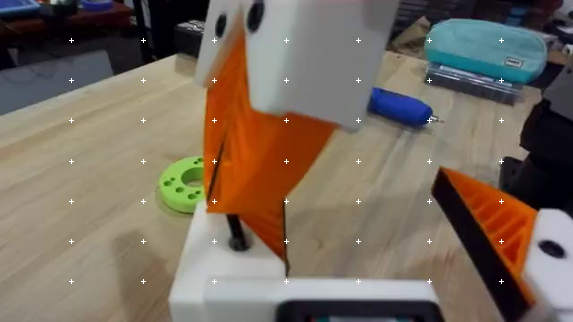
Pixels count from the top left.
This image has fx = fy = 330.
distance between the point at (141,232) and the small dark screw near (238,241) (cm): 24.4
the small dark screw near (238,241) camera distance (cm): 15.4
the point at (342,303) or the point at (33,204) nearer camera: point at (342,303)
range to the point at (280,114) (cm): 8.5
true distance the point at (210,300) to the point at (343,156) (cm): 39.9
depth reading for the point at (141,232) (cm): 35.5
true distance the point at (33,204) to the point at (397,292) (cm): 41.5
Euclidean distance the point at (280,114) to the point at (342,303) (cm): 7.5
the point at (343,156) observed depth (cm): 49.6
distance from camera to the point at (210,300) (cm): 11.9
